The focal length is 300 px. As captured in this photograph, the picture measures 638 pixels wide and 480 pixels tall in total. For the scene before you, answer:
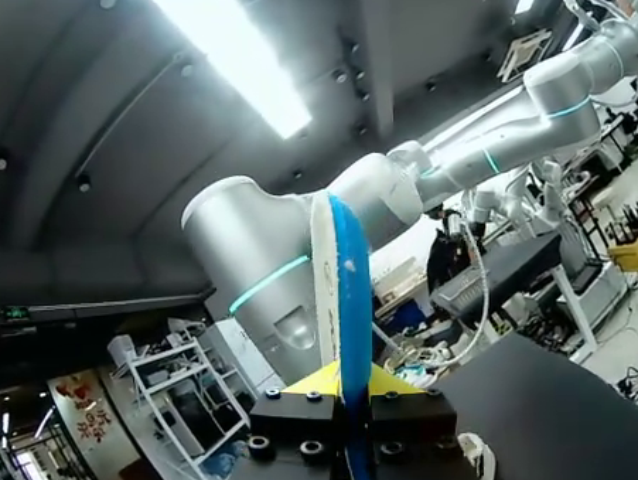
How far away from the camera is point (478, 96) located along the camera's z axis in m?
4.240

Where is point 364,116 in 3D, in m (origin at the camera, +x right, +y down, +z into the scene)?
(0.653, -1.901, 4.289)

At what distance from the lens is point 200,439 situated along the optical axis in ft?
8.018

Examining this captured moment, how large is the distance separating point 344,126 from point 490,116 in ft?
8.930

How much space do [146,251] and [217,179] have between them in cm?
158.4

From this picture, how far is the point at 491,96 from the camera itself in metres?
4.161

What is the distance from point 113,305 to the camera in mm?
3109

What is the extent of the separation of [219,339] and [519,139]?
167.52 inches

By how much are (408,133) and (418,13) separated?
7.002 ft

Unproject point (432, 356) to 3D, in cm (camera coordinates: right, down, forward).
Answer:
(59.4, 62.0, 142.7)

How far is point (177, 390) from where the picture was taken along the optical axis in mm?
2803

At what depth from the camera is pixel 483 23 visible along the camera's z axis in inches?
122.12

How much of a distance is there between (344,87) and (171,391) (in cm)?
412.8

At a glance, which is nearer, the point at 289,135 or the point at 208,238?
the point at 208,238

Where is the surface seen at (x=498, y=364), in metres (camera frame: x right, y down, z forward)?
(0.423, 0.297, 0.574)

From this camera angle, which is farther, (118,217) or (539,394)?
(118,217)

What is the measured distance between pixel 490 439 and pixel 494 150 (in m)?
0.580

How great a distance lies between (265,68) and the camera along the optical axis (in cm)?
158.4

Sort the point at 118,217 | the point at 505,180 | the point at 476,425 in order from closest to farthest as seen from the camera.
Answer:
the point at 476,425 → the point at 505,180 → the point at 118,217

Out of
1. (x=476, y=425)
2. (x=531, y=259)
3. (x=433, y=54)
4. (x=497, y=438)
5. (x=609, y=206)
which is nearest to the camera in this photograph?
(x=497, y=438)

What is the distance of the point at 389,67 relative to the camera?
2.891 metres

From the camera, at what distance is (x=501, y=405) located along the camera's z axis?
421 millimetres
